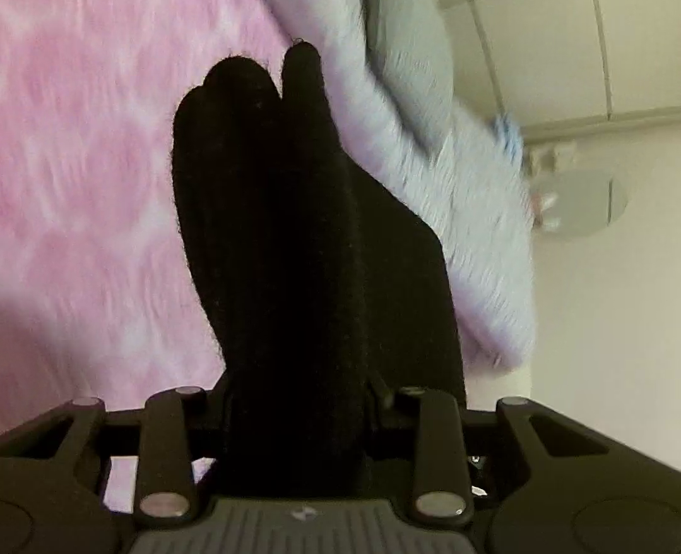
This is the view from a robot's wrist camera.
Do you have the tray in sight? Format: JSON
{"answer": false}
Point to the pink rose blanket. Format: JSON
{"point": [28, 75]}
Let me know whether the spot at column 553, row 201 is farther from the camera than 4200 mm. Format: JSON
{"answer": false}
